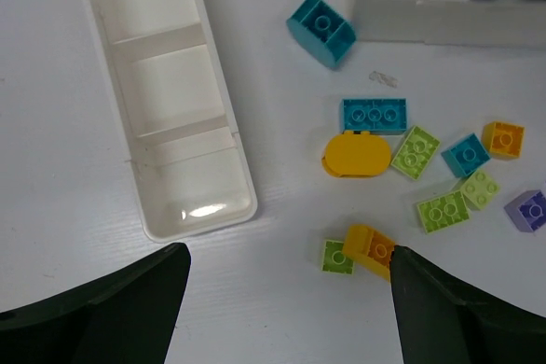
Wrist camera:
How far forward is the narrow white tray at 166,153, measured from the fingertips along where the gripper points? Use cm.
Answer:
Estimated 19.2cm.
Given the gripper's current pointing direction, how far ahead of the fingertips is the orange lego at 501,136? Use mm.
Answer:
It's 212mm.
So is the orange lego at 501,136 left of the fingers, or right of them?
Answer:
Right, judging by the image.
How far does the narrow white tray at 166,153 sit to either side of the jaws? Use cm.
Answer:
12.6cm left, more or less.
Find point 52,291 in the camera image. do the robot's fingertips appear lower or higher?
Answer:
In the camera image, the robot's fingertips appear higher than point 52,291.
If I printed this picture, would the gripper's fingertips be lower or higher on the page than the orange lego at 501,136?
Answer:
In the picture, the gripper's fingertips appear lower than the orange lego at 501,136.
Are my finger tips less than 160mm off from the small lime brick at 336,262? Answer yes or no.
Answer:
No.
